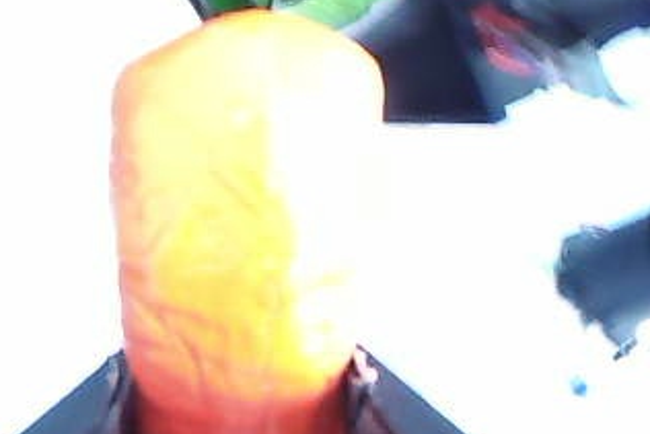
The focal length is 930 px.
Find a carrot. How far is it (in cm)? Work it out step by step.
Pixel: (245, 124)
Opposite edges: (126, 342), (352, 350)
Size in the image = √((352 - 126)² + (350 - 342)²) = 226 px
Physical size ≈ 2.8 cm
Distance = focal length × physical size / size in the image = 930 × 2.8 / 226 = 11.5 cm
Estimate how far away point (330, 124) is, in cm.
10.8
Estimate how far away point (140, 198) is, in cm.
11.1
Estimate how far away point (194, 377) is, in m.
0.11
